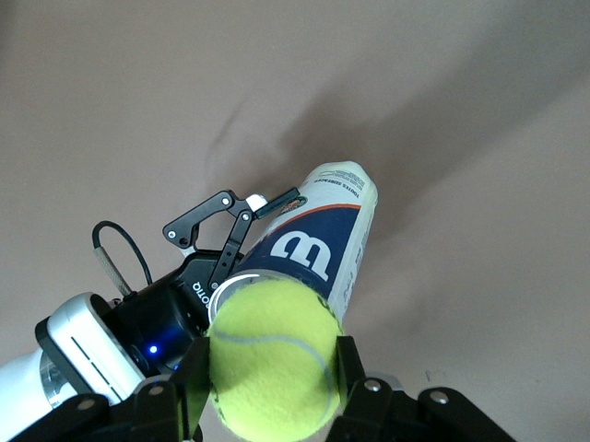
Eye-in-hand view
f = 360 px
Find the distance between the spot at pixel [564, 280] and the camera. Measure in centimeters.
34.2 cm
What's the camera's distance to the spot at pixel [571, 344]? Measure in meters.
0.371 m
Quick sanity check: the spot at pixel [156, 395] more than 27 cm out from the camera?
no
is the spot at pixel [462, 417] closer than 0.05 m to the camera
no
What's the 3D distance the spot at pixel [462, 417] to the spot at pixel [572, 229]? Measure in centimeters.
30.6 cm
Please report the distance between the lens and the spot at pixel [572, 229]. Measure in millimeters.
319 mm
